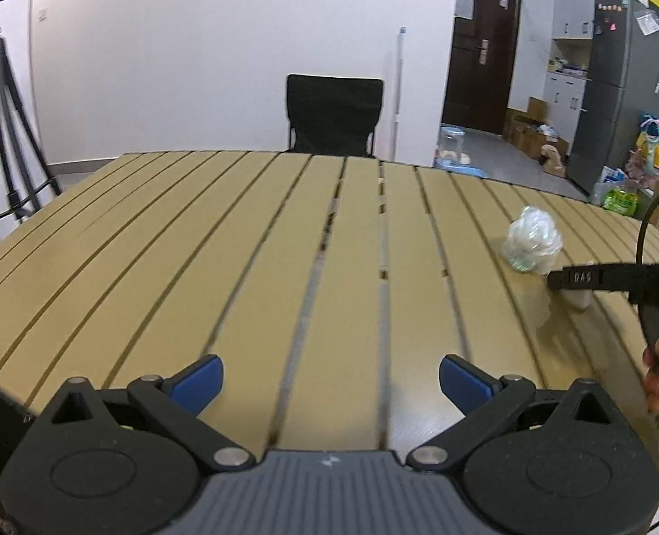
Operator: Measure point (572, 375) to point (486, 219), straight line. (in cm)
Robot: 25 centimetres
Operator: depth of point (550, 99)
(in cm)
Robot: 296 centimetres
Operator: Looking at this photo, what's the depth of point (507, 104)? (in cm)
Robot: 332 centimetres
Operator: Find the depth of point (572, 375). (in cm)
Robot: 20 centimetres
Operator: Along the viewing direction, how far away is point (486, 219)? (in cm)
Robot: 41 centimetres
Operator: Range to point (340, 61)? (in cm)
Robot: 145 centimetres
